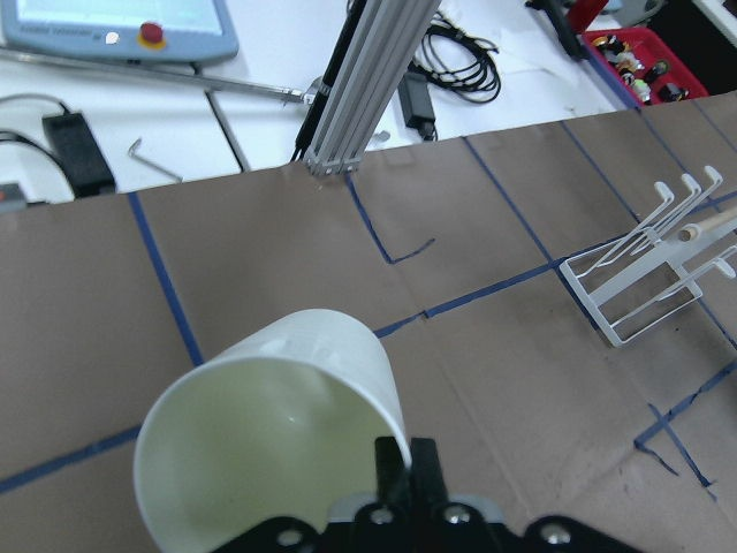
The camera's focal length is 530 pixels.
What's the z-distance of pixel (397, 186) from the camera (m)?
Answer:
0.703 m
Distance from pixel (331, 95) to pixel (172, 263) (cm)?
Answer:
24.1 cm
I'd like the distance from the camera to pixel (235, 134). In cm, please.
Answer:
74.6 cm
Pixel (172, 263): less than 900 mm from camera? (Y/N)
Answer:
Y
